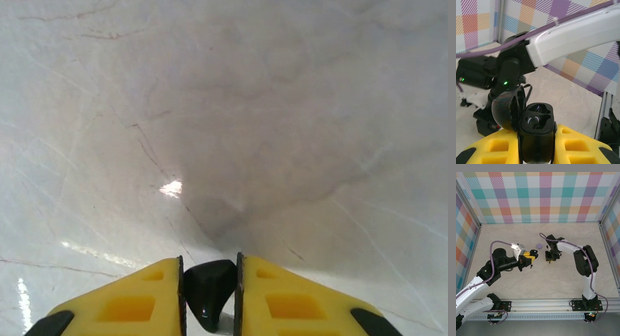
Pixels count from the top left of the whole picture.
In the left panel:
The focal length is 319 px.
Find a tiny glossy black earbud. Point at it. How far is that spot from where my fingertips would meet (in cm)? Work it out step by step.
Where the fingertips would meet: pixel (209, 275), depth ~ 9.3 cm
Tiny glossy black earbud: pixel (209, 288), depth ~ 8.6 cm
Forward = object depth - fingertip depth = 8.6 - 9.3 = -0.7 cm
Right of the fingertips ~ 0.0 cm
Down from the fingertips ~ 0.1 cm
Straight-line distance = sqrt(forward**2 + right**2 + down**2) = sqrt((-0.7)**2 + 0.0**2 + 0.1**2) = 0.7 cm
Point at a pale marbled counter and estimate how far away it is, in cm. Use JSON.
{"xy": [193, 83], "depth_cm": 8.0}
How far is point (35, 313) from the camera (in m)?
0.141
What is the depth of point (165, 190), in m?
0.096
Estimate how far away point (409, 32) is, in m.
0.065
